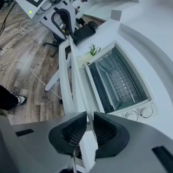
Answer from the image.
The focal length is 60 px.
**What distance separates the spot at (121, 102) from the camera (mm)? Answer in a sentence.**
The spot at (121, 102) sits 413 millimetres from the camera.

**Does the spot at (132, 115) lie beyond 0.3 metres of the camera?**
no

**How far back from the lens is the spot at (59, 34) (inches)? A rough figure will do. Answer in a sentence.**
Along the camera's viewing axis, the spot at (59, 34) is 6 inches out.

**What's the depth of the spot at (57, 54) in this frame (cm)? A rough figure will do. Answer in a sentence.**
The range from the camera to the spot at (57, 54) is 133 centimetres.

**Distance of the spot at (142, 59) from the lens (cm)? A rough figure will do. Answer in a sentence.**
The spot at (142, 59) appears at a camera distance of 54 centimetres.

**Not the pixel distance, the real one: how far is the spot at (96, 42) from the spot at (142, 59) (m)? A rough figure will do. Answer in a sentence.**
Between the spot at (96, 42) and the spot at (142, 59), the distance is 0.88 metres.

